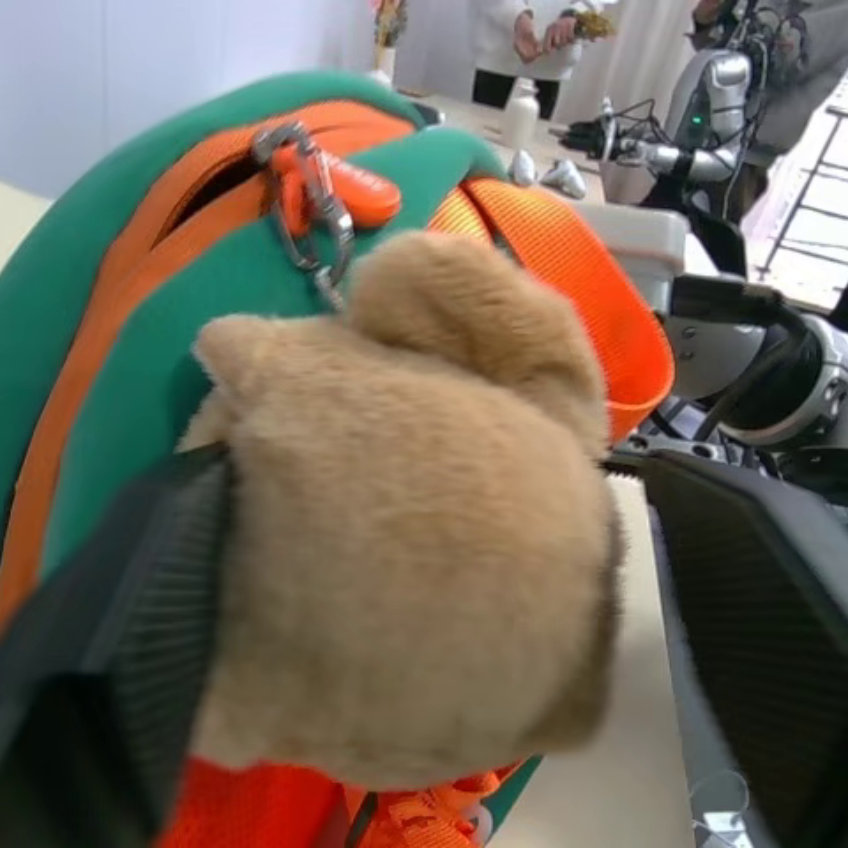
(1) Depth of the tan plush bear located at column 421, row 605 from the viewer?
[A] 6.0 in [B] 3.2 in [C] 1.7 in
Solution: [B] 3.2 in
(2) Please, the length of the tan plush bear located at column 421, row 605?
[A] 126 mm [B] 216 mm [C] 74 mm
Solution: [C] 74 mm
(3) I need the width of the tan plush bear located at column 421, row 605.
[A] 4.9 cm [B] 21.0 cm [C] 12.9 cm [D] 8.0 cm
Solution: [A] 4.9 cm
